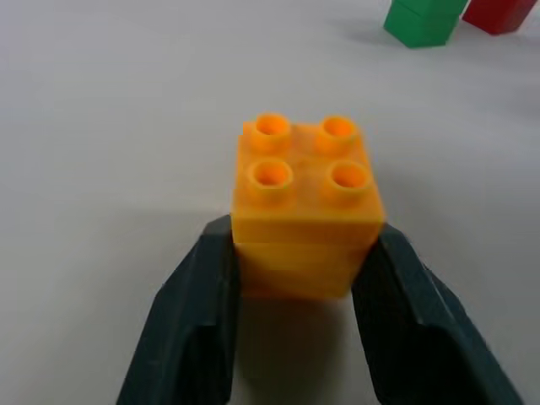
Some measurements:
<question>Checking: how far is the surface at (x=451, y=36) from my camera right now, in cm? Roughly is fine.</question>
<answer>Around 22 cm</answer>
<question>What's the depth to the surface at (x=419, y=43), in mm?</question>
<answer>Around 211 mm</answer>
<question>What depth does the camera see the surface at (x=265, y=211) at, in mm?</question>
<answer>Around 69 mm</answer>
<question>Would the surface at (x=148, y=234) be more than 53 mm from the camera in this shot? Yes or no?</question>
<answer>Yes</answer>
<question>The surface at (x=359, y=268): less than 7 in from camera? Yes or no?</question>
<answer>Yes</answer>
